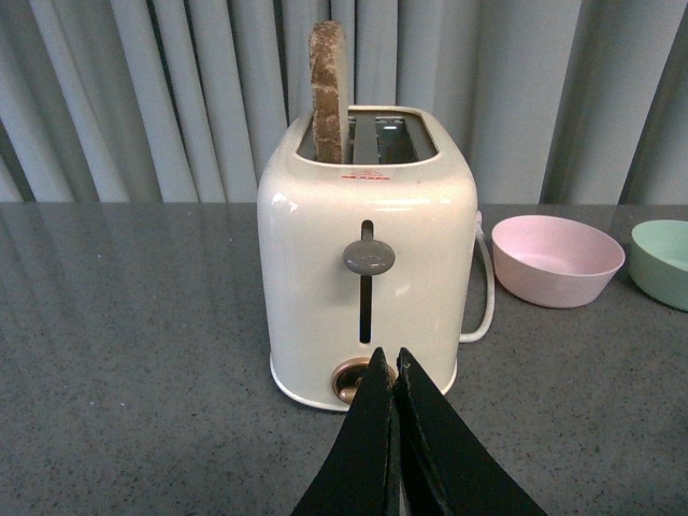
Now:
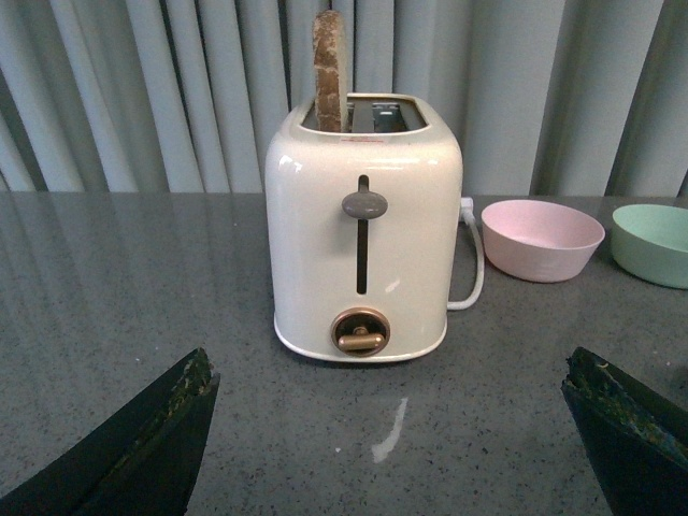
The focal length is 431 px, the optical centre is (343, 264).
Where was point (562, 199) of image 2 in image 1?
[575, 209]
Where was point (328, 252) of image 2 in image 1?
[328, 300]
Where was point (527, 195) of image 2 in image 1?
[537, 203]
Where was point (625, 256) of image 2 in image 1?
[644, 277]
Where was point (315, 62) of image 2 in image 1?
[312, 79]
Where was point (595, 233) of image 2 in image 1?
[614, 256]
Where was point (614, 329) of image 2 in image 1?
[636, 364]
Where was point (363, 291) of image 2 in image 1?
[367, 341]
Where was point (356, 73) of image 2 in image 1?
[357, 79]
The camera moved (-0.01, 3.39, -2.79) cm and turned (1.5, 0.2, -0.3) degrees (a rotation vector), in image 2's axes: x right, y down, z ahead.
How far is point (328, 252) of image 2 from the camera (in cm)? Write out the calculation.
Match in image 1: (328, 300)
Lens distortion: small
With the camera's turn undone = (328, 300) rotated by (-1.5, -0.2, 0.3) degrees = (326, 311)
Parallax in y = 311 - 252 = 59 px
Pixels from centre = 311 - 264 = 47 px
Depth = (focal length × move down - pixels from centre × move ahead) / parallax = (431 × 3.39 - 47 × (-2.79)) / 59 = (1461.09 - (-131.13)) / 59 = 1592.22 / 59 = 27.0 cm
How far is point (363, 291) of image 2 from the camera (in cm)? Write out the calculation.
Match in image 1: (367, 341)
Lens distortion: small
With the camera's turn undone = (367, 341) rotated by (-1.5, -0.2, 0.3) degrees = (365, 353)
Parallax in y = 353 - 291 = 62 px
Pixels from centre = 353 - 264 = 89 px
Depth = (focal length × move down - pixels from centre × move ahead) / parallax = (431 × 3.39 - 89 × (-2.79)) / 62 = (1461.09 - (-248.31)) / 62 = 1709.4 / 62 = 27.6 cm
